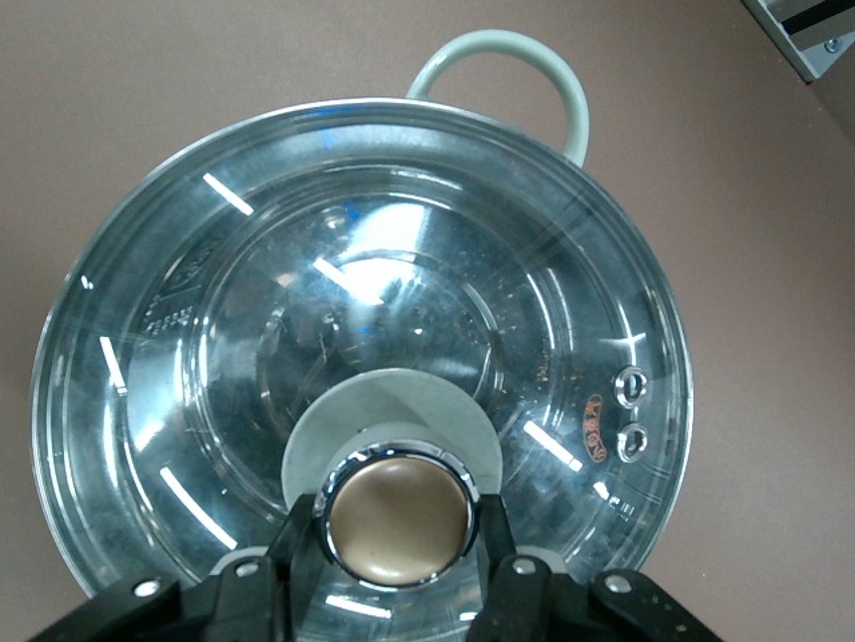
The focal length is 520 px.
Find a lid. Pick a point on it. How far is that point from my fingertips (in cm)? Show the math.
Where the fingertips would meet: pixel (399, 522), depth ~ 16.4 cm
Lid: pixel (325, 244), depth ~ 21.9 cm
Ahead = object depth - fingertip depth = 21.9 - 16.4 = 5.5 cm
Right of the fingertips ~ -3.5 cm
Down from the fingertips ~ -9.7 cm
Total distance = sqrt(ahead**2 + right**2 + down**2) = sqrt(5.5**2 + (-3.5)**2 + (-9.7)**2) = 11.7 cm
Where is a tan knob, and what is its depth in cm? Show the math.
Pixel: (398, 515)
Edges: (329, 520), (468, 520)
Size in pixels = 468 - 329 = 139 px
Real size ~ 3.7 cm
Depth = focal length * real size / size in pixels = 520 * 3.7 / 139 = 13.8 cm
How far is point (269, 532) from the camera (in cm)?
20.8
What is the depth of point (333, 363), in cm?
23.9
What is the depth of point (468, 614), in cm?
21.6
